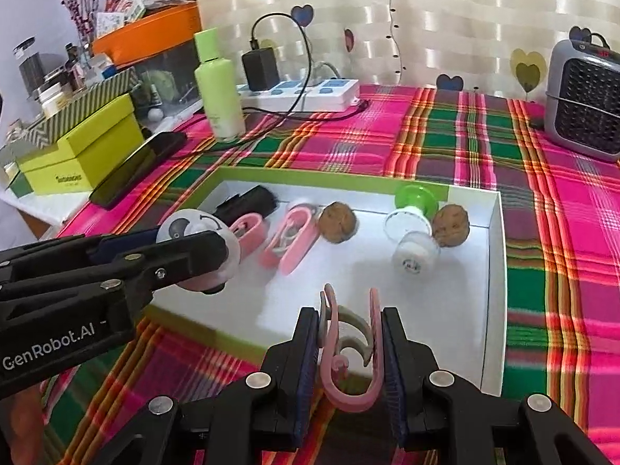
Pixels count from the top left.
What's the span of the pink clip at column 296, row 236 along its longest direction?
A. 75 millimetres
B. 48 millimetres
B
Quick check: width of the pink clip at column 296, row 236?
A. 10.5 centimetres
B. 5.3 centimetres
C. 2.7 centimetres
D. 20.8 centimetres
C
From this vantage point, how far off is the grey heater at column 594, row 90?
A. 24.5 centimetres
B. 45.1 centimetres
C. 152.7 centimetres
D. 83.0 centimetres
A
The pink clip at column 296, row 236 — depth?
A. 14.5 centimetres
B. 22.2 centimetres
B
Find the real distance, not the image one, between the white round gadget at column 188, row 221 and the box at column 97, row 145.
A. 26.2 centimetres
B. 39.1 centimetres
B
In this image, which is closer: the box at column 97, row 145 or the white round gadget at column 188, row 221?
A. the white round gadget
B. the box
A
